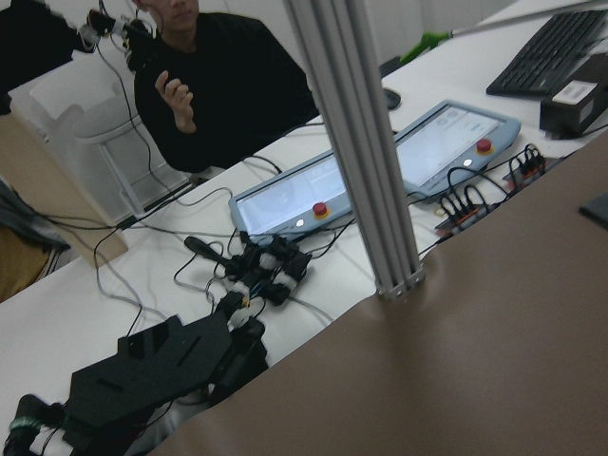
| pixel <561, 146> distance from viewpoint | 76.1 cm |
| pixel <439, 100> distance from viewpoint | 95.2 cm |
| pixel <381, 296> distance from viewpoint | 50.6 cm |
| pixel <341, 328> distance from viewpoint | 50.5 cm |
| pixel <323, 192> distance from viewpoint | 84.6 cm |
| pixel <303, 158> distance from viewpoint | 95.9 cm |
